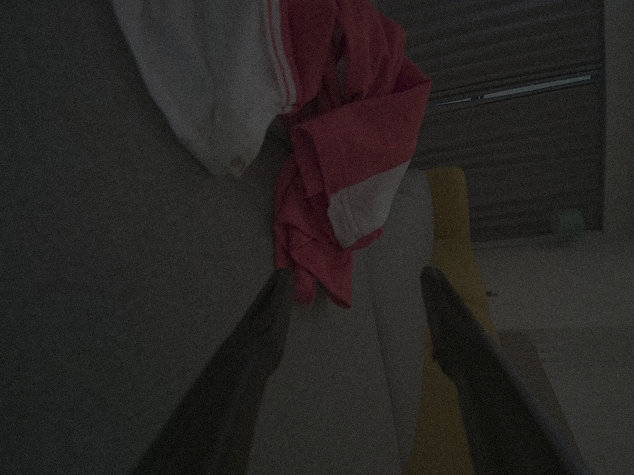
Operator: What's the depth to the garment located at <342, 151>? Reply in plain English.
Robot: The depth is 18.7 centimeters.
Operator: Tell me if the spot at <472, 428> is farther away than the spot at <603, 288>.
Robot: No
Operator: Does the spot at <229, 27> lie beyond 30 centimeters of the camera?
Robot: No
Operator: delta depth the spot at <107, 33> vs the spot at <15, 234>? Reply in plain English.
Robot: About 3.0 centimeters.
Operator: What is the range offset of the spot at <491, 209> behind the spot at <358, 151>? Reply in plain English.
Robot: Depth difference is 312.4 centimeters.
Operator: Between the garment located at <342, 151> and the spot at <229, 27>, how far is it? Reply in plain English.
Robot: It comes to 8.0 centimeters.
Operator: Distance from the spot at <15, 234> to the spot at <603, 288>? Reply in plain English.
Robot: It comes to 277.1 centimeters.
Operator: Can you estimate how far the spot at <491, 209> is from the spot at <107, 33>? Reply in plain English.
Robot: About 375.2 centimeters apart.
